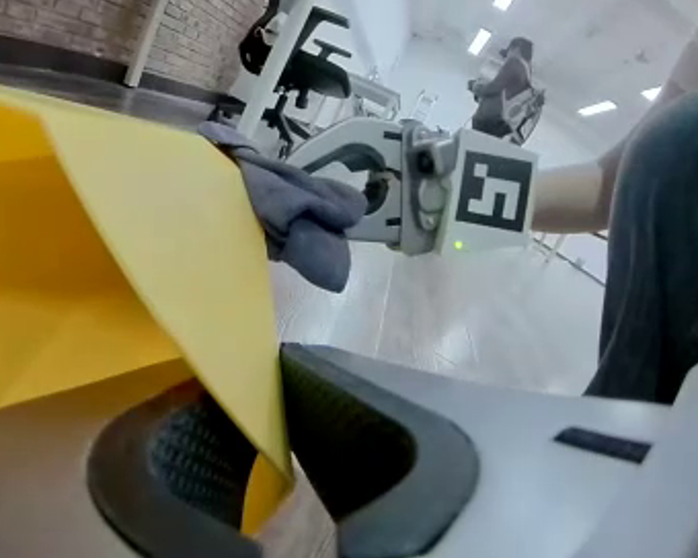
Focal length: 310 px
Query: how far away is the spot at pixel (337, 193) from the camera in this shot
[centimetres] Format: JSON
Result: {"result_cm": 19.7}
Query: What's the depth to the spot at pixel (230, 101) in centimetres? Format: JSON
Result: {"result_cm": 184.4}
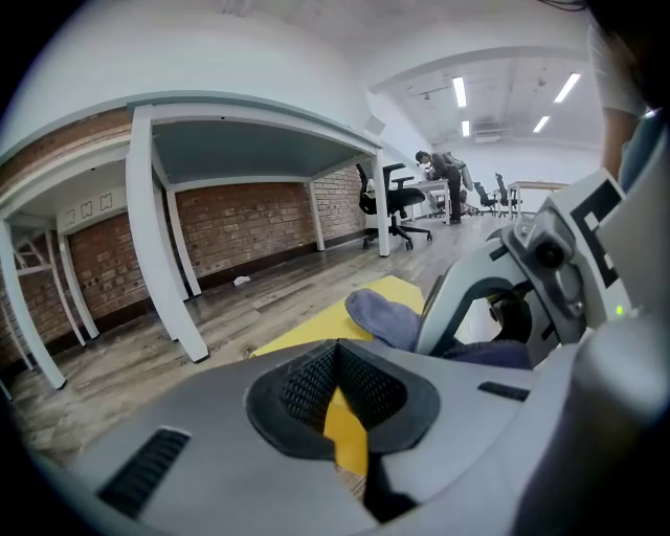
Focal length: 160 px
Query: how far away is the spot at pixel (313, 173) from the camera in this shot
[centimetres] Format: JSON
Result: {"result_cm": 128.0}
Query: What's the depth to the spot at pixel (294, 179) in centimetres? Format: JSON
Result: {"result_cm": 127.1}
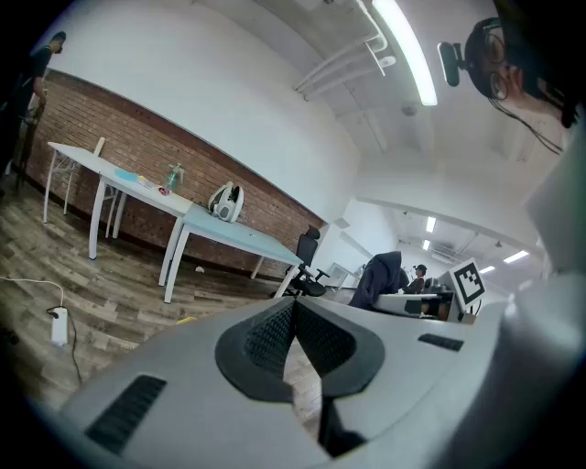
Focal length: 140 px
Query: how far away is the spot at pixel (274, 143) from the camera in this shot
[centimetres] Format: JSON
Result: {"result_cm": 158.6}
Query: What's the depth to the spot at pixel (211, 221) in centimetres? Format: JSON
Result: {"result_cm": 113.0}
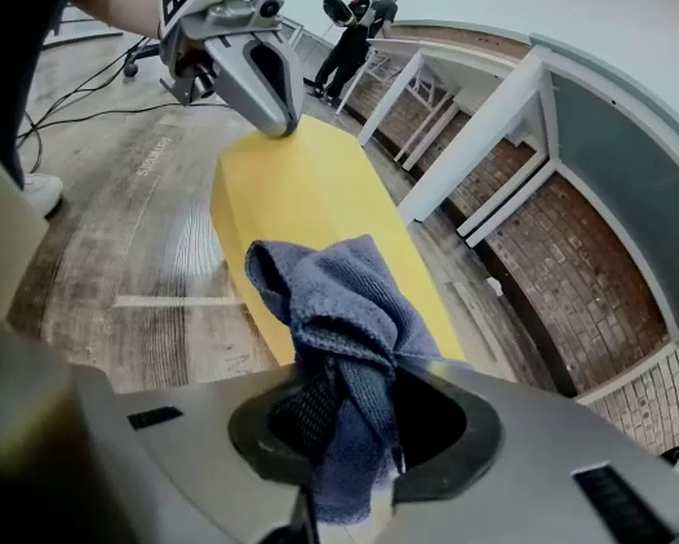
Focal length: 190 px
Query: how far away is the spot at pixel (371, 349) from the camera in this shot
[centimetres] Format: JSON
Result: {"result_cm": 8.9}
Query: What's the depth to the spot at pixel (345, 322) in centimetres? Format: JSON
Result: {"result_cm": 8.8}
